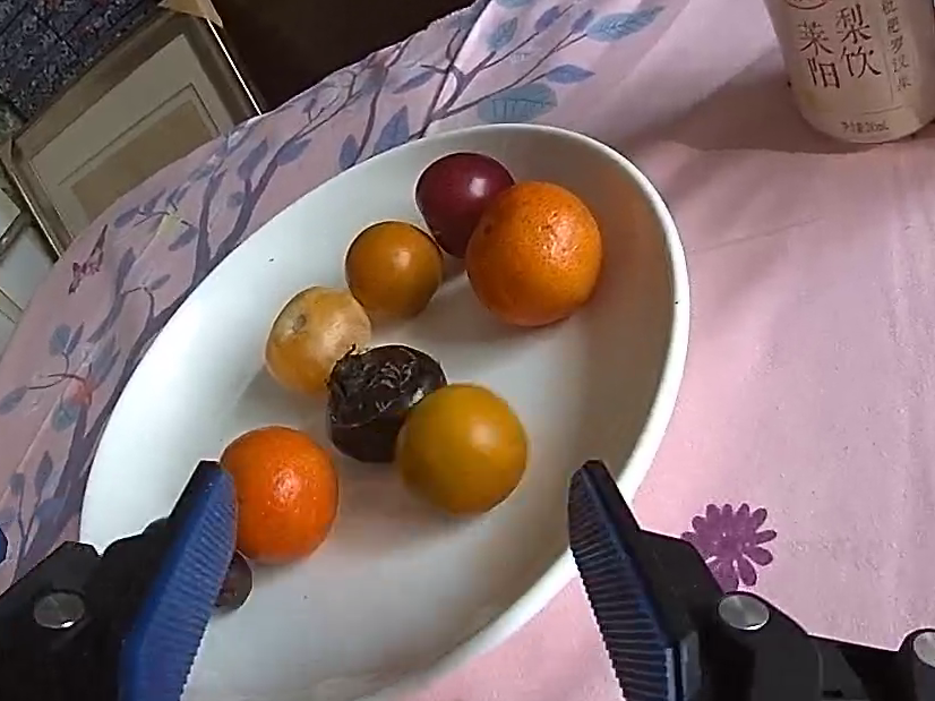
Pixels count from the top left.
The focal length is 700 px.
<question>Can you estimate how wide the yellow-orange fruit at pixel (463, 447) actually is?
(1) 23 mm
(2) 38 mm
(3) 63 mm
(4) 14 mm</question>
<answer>2</answer>
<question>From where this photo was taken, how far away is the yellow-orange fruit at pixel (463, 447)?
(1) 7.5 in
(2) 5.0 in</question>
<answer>1</answer>
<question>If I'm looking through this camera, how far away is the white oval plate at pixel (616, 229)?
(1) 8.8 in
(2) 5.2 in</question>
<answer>1</answer>
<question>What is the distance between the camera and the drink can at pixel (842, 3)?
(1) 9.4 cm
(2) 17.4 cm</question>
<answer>2</answer>
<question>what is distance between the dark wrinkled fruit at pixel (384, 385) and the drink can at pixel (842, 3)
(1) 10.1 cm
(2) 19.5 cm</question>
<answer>2</answer>
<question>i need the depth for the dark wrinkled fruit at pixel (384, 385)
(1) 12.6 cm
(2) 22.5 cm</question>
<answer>2</answer>
